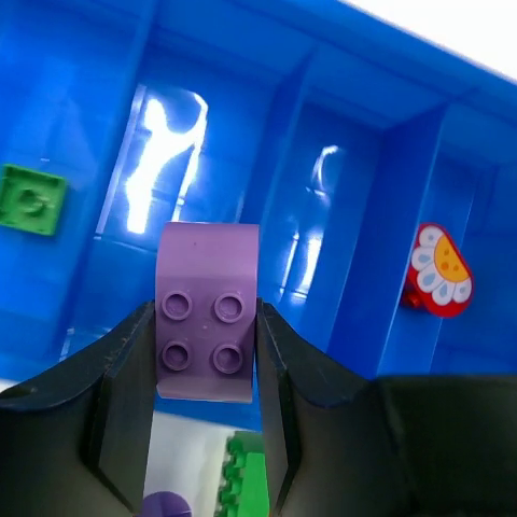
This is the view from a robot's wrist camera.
Question: Using only one horizontal arrow key, which one, right or left, walks a crosshair from the purple lego located at 206,288 onto the small green lego located at 29,198? Return JSON.
Answer: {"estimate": "left"}

Question: Dragging the mouse pointer from the purple lego located at 206,288 to the small green lego located at 29,198 in this image, which way would it move, right or left? Return JSON.
Answer: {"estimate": "left"}

Question: Would the part of the blue tray located at 340,115 survive a crop that discards the right half of the image? Return JSON.
Answer: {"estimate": "no"}

Question: Treating the image as a 2D array with row 0 at the bottom, is the purple lego located at 206,288 in a higher-numbered row than the small green lego located at 29,198? Return JSON.
Answer: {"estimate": "no"}

Question: If pixels are streamed from the bottom row upward, does the small green lego located at 29,198 arrive before the purple lego located at 206,288? Return JSON.
Answer: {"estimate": "no"}

Question: Does the small green lego located at 29,198 fail to be nearer the camera than the purple lego located at 206,288? Return JSON.
Answer: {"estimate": "yes"}

